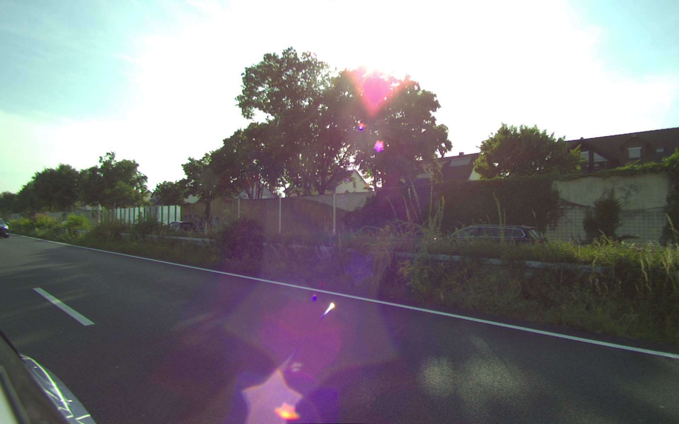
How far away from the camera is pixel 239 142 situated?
36.5m

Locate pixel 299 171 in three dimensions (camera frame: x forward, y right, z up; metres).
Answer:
(32.27, -3.21, 3.51)

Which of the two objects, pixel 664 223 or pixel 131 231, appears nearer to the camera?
pixel 664 223

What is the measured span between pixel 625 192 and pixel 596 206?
3.63ft

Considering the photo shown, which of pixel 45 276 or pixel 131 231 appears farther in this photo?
pixel 131 231

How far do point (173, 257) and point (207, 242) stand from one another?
1525mm

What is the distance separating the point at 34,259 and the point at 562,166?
25.7 m

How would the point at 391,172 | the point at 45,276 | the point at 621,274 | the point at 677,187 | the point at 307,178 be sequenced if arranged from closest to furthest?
the point at 621,274, the point at 45,276, the point at 677,187, the point at 391,172, the point at 307,178

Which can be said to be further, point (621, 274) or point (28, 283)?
point (28, 283)

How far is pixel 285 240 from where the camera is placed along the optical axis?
9897 mm

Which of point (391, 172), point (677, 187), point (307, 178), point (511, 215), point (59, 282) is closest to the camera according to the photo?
point (59, 282)

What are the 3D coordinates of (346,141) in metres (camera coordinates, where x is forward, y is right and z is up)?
(28.95, 1.02, 5.54)

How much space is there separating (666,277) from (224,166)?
121ft

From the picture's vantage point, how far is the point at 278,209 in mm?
29178

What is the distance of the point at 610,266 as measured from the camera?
514cm

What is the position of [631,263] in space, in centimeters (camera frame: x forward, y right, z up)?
(499, 420, -73)

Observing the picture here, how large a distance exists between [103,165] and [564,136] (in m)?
82.9

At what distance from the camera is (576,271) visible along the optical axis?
17.7ft

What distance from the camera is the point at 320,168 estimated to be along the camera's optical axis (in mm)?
33362

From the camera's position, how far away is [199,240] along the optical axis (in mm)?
13066

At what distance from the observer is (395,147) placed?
2411 cm

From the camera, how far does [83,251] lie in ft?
53.7

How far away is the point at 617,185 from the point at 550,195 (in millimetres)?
2417
